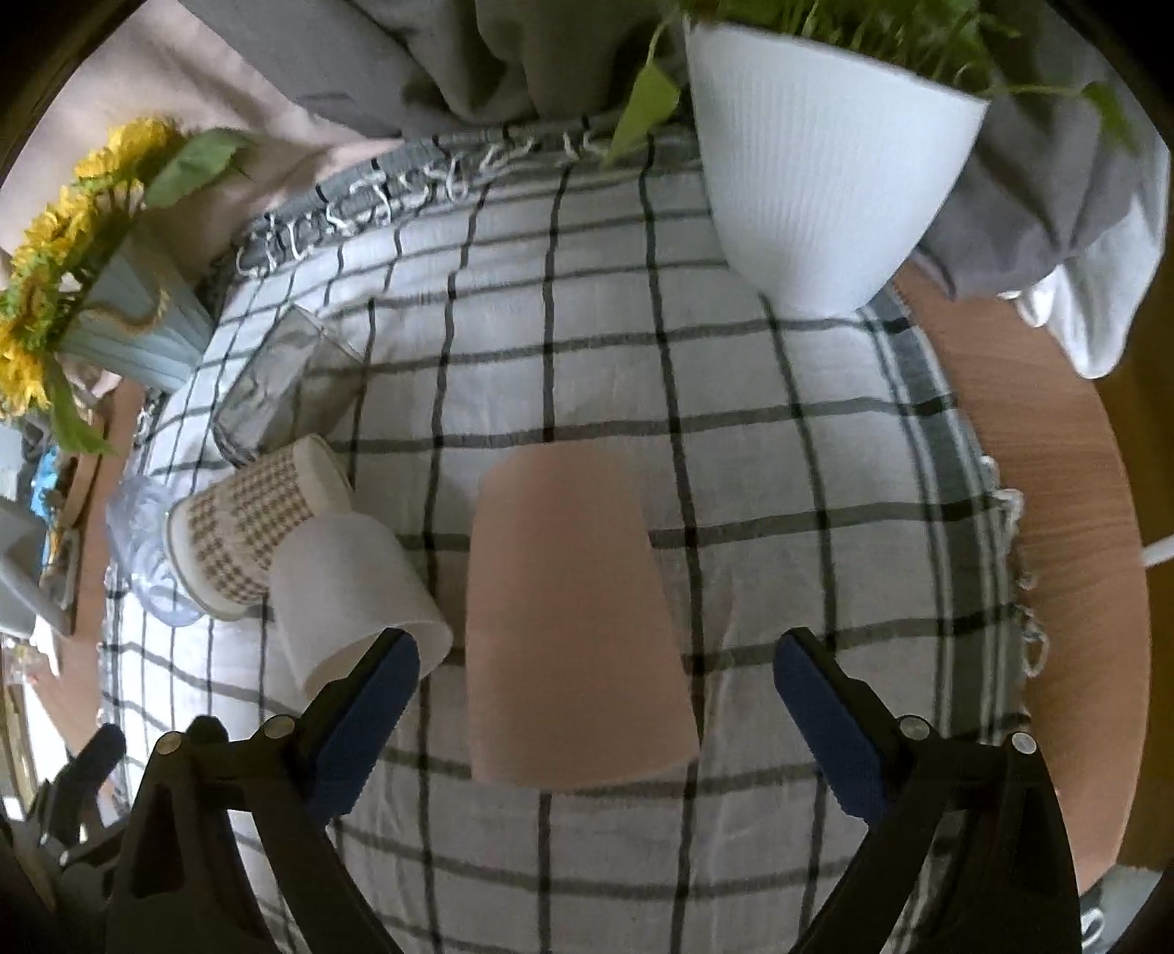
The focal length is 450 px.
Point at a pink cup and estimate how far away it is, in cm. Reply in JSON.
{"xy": [573, 624], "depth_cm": 12.1}
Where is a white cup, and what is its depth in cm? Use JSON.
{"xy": [353, 595], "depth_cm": 13.8}
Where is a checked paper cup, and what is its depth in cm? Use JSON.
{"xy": [250, 529], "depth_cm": 16.1}
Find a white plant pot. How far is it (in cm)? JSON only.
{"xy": [822, 177], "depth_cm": 12.7}
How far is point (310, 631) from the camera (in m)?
0.13
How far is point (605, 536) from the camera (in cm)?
13.7
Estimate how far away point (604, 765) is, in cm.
10.2
